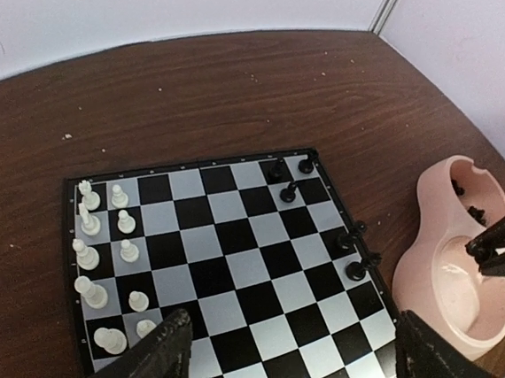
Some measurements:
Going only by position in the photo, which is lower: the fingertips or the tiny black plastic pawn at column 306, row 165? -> The fingertips.
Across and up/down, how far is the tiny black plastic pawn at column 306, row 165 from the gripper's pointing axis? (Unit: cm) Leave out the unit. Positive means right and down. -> [+1.2, +3.9]
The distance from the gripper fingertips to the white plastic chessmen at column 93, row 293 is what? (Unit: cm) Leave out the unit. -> 16.2
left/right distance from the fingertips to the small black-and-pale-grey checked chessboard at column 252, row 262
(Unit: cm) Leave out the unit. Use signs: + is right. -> -3.6
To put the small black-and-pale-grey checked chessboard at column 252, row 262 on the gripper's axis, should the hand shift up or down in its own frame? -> down
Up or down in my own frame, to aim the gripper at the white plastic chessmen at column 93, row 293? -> down
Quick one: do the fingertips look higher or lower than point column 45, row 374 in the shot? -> Higher.
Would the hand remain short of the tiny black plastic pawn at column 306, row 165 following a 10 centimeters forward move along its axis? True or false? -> True.
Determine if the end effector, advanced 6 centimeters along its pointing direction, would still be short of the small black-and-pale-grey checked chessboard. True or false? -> True.
